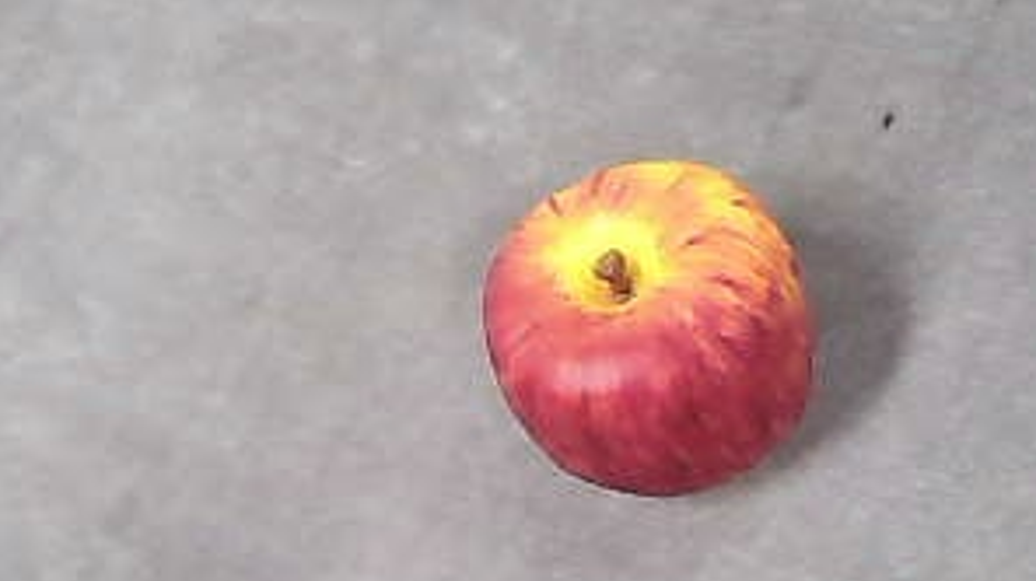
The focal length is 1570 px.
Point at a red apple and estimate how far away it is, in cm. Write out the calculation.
Position in the image: (649, 327)
Edge pixels: (649, 162), (649, 495)
Size in pixels = 495 - 162 = 333 px
Actual size: about 7.4 cm
Distance from the camera = focal length * actual size / size in pixels = 1570 * 7.4 / 333 = 34.9 cm
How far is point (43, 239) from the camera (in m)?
0.491
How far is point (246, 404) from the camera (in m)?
0.439
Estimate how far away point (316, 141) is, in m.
0.465
